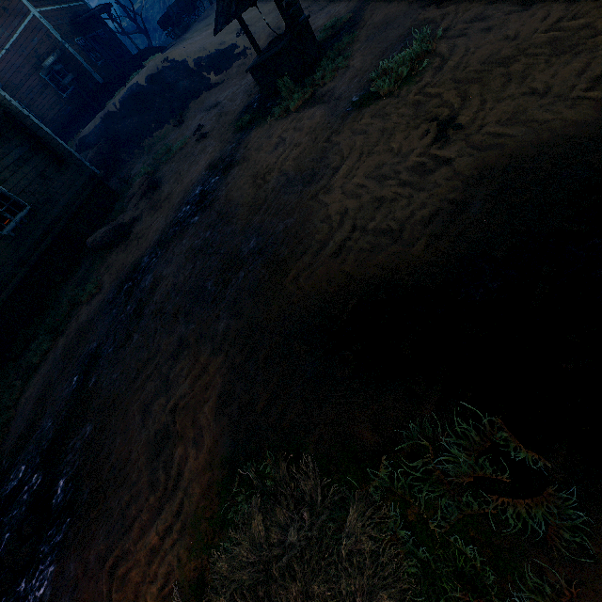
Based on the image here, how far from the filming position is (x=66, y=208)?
35.2 feet

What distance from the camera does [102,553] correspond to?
2818 millimetres

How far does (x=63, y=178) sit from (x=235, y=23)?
470 inches

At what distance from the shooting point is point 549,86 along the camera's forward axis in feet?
9.52

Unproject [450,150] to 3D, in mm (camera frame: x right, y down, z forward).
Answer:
(1537, -1547, 3104)

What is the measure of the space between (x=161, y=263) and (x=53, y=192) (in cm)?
796

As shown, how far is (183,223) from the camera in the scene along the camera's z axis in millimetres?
6641

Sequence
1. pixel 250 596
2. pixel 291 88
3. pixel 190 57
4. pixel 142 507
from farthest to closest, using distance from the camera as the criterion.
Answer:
pixel 190 57
pixel 291 88
pixel 142 507
pixel 250 596

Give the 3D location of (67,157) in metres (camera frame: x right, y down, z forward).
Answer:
(-8.79, -5.39, 11.32)

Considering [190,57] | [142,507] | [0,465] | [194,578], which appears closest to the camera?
[194,578]

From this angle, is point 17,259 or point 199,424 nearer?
point 199,424

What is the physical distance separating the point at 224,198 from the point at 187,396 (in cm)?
423

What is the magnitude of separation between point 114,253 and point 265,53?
664 cm

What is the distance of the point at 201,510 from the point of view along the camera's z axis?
2439 mm

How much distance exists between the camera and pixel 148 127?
15.8 m

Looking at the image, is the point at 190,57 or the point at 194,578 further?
the point at 190,57

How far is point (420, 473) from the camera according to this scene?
1.76 meters

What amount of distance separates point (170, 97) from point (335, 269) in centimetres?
1706

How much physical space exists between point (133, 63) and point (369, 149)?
2640 cm

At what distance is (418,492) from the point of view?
5.61 ft

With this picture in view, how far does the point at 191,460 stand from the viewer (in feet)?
9.12

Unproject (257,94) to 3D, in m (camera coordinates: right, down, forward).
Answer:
(-1.38, -6.51, 9.48)

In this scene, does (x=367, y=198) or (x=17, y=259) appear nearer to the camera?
(x=367, y=198)
